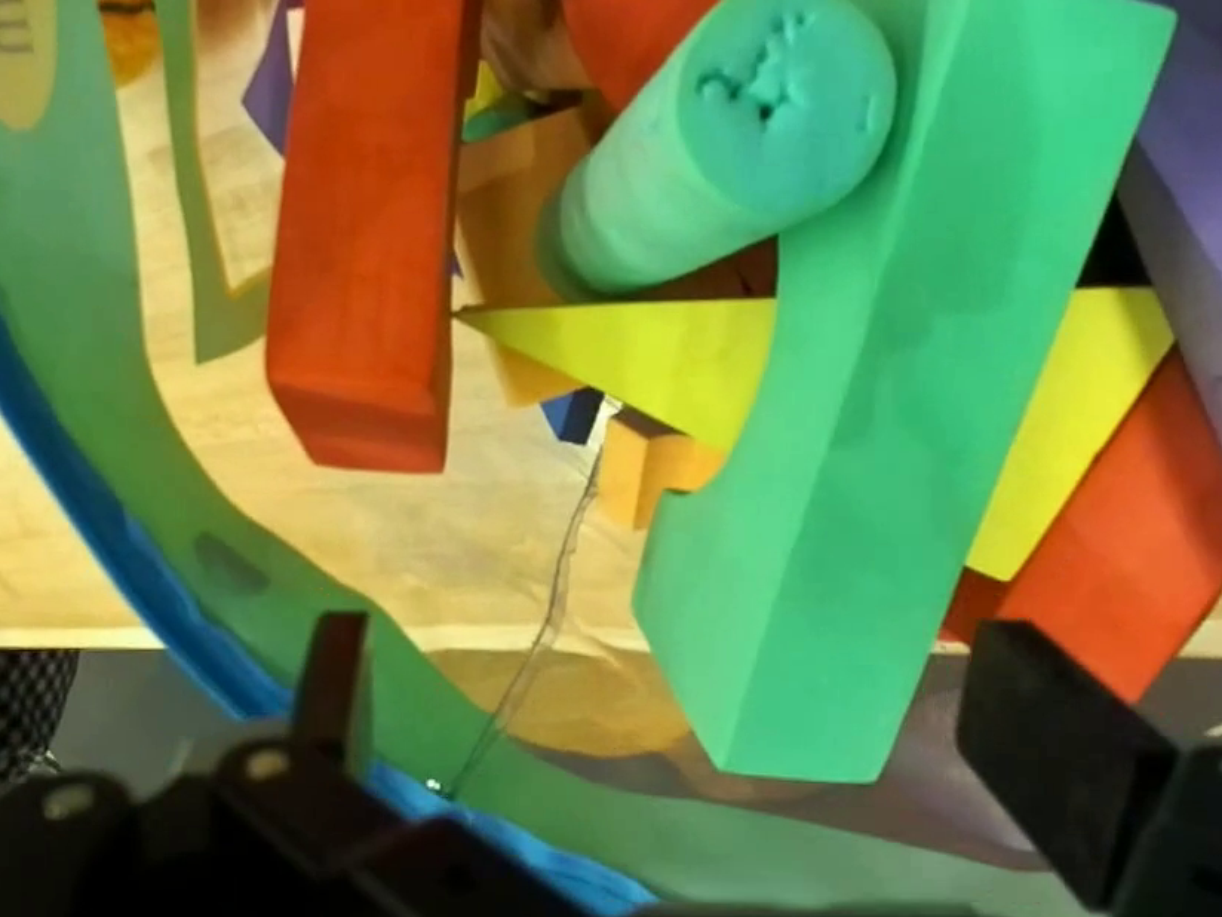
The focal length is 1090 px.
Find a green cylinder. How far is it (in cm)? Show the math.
Pixel: (745, 138)
Opposite edges: (642, 90), (796, 221)
Apparent size = √((796 − 642)² + (221 − 90)²) = 202 px
Real size ≈ 3.5 cm
Depth = focal length × real size ÷ apparent size = 1090 × 3.5 ÷ 202 = 18.9 cm
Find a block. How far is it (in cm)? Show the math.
Pixel: (389, 57)
Opposite edges: (279, 224), (449, 237)
Apparent size = √((449 − 279)² + (237 − 224)²) = 170 px
Real size ≈ 3.7 cm
Depth = focal length × real size ÷ apparent size = 1090 × 3.7 ÷ 170 = 23.7 cm
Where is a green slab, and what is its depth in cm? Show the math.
Pixel: (804, 558)
Opposite edges: (776, 322), (1019, 419)
Apparent size = √((1019 − 776)² + (419 − 322)²) = 262 px
Real size ≈ 4.9 cm
Depth = focal length × real size ÷ apparent size = 1090 × 4.9 ÷ 262 = 20.4 cm
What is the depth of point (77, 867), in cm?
9.5
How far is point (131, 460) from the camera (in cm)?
23.1
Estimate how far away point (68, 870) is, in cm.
9.5
